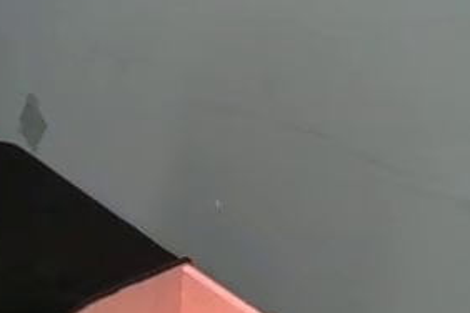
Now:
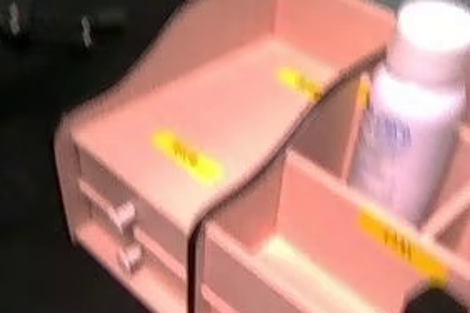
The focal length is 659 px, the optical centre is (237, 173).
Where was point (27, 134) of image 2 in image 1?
out of view
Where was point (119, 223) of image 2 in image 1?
out of view
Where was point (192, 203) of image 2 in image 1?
out of view
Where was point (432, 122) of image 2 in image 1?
out of view
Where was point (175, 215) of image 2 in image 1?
out of view
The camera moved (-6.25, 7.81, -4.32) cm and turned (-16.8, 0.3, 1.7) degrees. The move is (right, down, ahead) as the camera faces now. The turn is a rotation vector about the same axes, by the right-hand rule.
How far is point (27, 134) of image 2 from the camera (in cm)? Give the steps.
Match in image 1: out of view, so can't triangulate
Depth ≈ 50.1 cm
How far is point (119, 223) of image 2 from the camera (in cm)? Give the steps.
Match in image 1: out of view, so can't triangulate
Depth ≈ 35.9 cm
